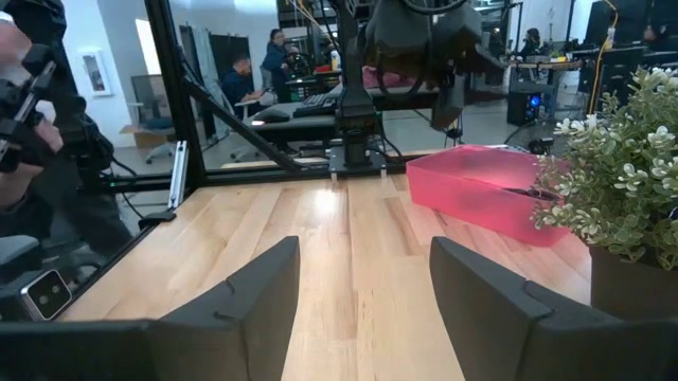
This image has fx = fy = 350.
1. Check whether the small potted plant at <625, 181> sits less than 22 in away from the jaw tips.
yes
